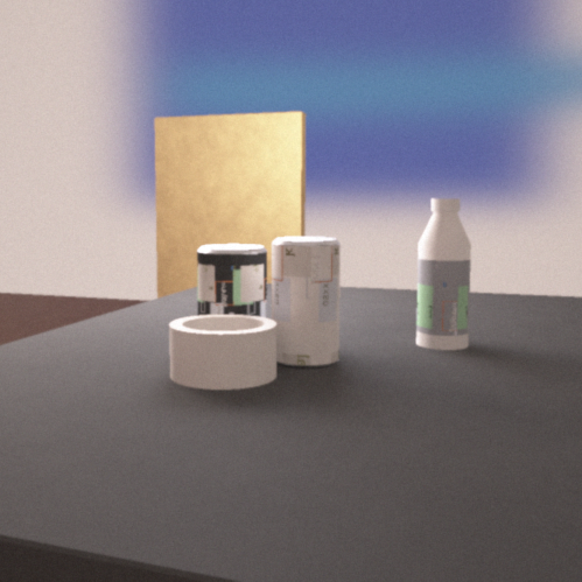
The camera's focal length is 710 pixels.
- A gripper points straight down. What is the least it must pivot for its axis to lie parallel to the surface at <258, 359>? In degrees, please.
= 0
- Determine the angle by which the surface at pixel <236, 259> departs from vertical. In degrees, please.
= 1
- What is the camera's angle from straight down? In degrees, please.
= 82
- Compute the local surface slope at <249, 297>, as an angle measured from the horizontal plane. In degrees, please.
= 90
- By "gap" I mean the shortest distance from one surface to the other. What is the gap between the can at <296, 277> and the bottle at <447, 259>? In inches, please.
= 4.6
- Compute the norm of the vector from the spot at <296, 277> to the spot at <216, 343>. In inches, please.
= 4.3
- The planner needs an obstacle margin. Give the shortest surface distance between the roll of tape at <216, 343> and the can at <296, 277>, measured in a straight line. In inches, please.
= 0.5
